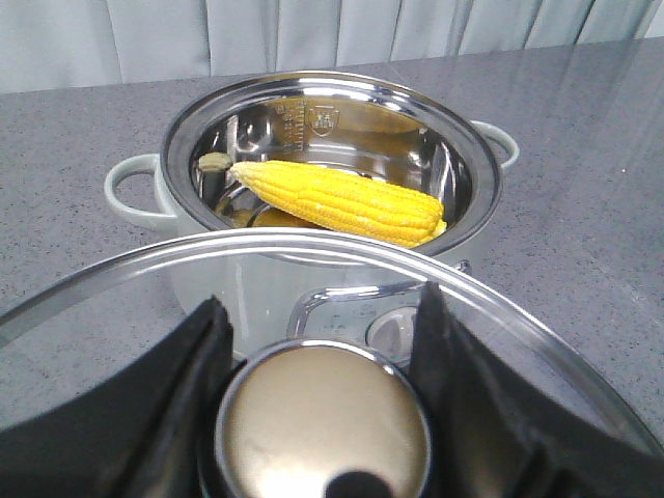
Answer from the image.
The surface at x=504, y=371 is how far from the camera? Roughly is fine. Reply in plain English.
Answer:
9 centimetres from the camera.
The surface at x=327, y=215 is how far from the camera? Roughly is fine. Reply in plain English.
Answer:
40 centimetres from the camera.
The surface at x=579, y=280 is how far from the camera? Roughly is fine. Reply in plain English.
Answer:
47 centimetres from the camera.
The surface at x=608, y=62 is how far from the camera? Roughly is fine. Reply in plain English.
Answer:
88 centimetres from the camera.
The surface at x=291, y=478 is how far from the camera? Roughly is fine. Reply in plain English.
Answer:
8 centimetres from the camera.
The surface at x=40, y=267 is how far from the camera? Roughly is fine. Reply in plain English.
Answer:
43 centimetres from the camera.
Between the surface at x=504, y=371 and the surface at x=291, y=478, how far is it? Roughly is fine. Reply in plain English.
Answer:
Straight line: 4 centimetres.
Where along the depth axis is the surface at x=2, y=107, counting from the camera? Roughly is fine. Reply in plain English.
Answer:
Estimated at 61 centimetres.
